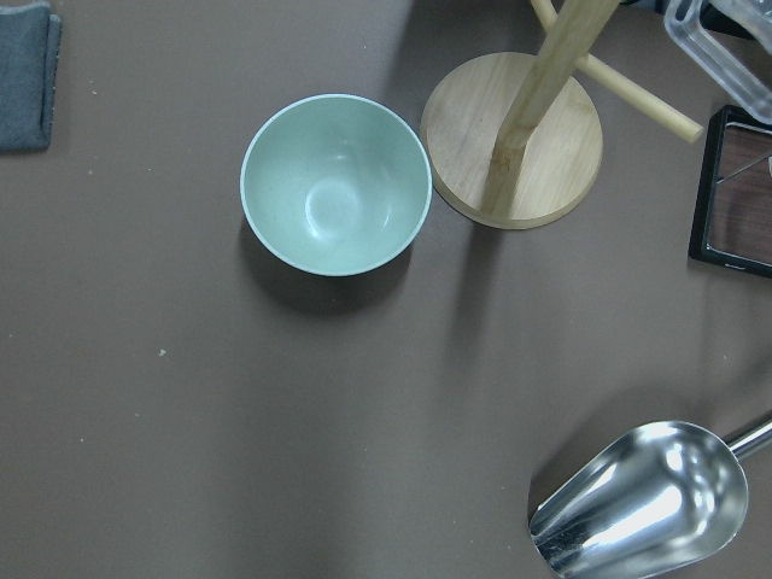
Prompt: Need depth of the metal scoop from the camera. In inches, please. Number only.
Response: 15.8

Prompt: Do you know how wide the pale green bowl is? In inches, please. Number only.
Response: 5.2

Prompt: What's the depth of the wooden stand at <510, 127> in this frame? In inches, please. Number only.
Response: 16.5

